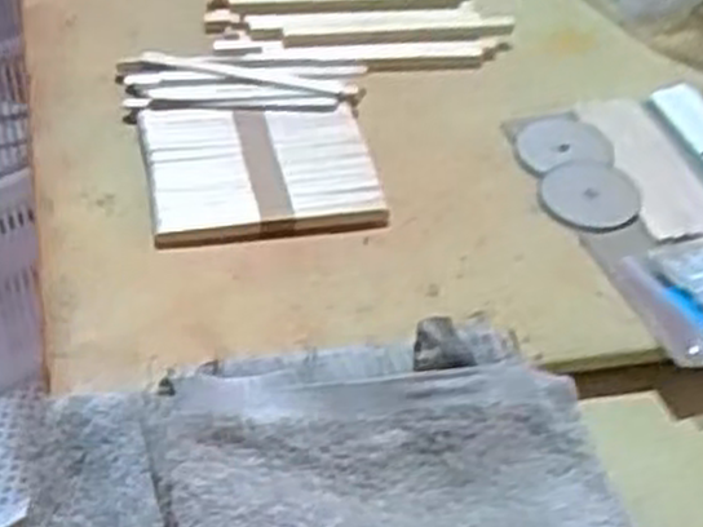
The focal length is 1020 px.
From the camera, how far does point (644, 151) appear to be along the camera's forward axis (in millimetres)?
622

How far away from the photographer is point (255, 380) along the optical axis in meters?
0.420

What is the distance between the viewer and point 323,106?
0.620 m

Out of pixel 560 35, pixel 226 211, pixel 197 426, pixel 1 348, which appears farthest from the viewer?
pixel 1 348

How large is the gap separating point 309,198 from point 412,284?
0.077m

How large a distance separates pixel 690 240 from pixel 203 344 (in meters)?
0.263

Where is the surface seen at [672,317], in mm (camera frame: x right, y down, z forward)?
(157, 28, 519)

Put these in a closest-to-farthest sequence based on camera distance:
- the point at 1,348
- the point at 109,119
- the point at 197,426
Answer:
1. the point at 197,426
2. the point at 109,119
3. the point at 1,348

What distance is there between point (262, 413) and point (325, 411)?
26 millimetres

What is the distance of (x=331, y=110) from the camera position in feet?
2.026

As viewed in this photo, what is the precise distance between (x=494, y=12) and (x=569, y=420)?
35.5 cm

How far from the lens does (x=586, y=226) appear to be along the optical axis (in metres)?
0.571

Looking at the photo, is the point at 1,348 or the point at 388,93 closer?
the point at 388,93

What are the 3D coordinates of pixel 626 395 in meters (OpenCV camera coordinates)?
(0.134, 0.066, 0.509)

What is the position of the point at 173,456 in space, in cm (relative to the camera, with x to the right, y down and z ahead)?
(-7.0, 7.6, 39.2)

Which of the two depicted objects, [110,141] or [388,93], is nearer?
[110,141]

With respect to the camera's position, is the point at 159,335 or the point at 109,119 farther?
the point at 109,119

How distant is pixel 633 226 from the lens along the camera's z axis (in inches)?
22.45

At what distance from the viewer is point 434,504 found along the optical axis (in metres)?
0.410

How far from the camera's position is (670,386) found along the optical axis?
51.2cm

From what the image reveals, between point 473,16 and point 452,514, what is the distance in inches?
15.64

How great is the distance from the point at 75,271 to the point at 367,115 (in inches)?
8.36

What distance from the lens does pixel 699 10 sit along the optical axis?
0.755m
